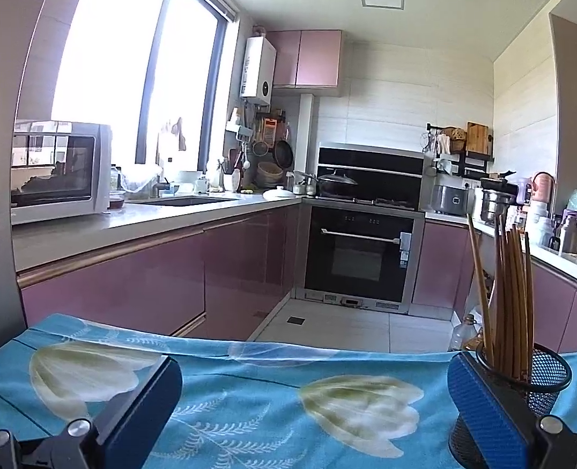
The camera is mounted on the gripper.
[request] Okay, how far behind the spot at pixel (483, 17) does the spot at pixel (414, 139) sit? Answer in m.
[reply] approx. 1.01 m
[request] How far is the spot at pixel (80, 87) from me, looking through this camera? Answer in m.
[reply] approx. 1.14 m
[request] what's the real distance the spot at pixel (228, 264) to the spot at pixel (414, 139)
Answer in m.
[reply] approx. 2.12 m
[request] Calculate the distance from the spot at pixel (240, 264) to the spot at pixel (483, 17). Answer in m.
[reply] approx. 2.34 m
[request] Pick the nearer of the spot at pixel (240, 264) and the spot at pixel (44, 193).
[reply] the spot at pixel (44, 193)
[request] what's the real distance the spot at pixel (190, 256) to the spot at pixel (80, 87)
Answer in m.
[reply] approx. 0.95 m
